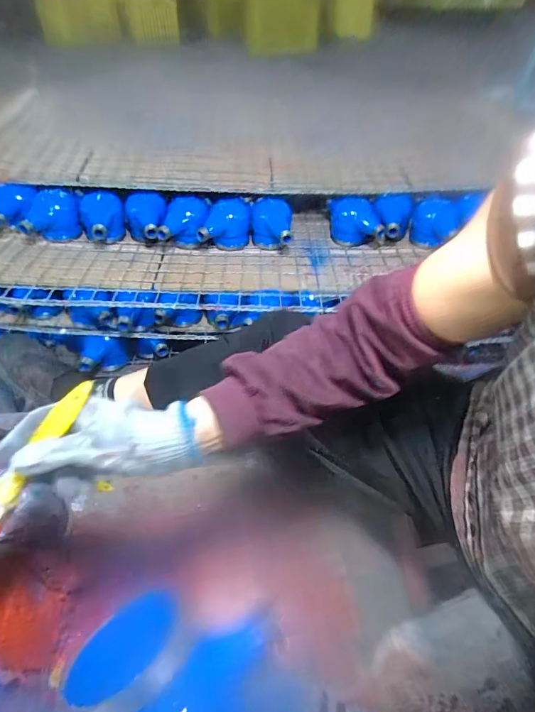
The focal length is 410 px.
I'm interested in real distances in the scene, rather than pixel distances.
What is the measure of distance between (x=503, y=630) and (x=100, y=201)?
845 millimetres

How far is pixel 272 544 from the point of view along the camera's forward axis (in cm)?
71.3

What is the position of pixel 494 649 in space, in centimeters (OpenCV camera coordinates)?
(18.3, 23.8, 33.6)

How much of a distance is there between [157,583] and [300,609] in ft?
0.742

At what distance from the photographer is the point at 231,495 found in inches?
29.62

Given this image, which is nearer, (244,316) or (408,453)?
(408,453)

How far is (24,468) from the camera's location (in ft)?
1.030

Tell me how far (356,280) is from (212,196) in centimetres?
32.3

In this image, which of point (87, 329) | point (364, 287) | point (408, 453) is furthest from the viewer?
point (87, 329)

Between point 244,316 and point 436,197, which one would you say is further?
point 436,197

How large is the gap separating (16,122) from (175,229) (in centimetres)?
49.7

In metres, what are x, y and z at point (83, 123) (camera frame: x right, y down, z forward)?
(-0.457, -0.579, 1.022)

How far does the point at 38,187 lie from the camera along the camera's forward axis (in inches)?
30.57

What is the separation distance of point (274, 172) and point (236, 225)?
14.6cm

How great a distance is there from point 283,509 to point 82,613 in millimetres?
349

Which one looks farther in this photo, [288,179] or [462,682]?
[288,179]

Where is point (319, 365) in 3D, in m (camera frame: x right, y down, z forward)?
(0.047, 0.009, 0.373)

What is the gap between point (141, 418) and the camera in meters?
0.355

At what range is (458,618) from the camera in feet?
1.242

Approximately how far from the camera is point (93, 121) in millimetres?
1040

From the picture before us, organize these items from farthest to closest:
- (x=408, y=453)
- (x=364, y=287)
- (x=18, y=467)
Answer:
(x=408, y=453) → (x=364, y=287) → (x=18, y=467)

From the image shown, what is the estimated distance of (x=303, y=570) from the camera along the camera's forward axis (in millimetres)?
690

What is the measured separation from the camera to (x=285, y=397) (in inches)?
14.55
